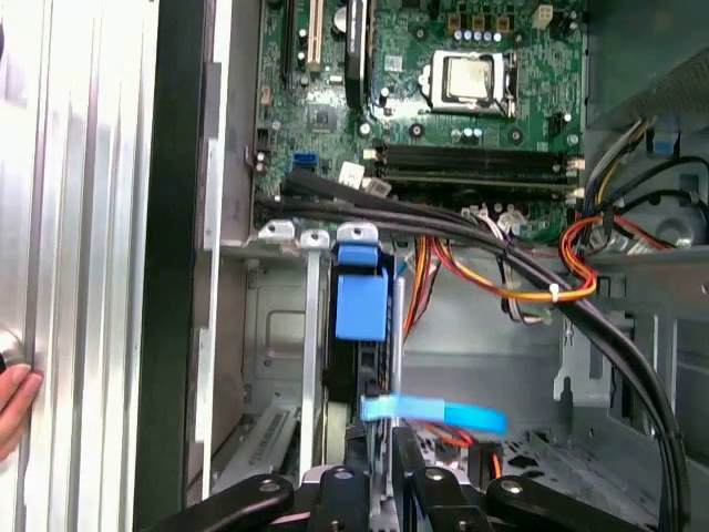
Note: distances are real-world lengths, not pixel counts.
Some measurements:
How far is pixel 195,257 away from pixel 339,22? 24.3 centimetres
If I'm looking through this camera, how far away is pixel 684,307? 22.2 centimetres
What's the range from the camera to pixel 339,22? 32.5 centimetres
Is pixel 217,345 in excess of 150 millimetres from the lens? yes
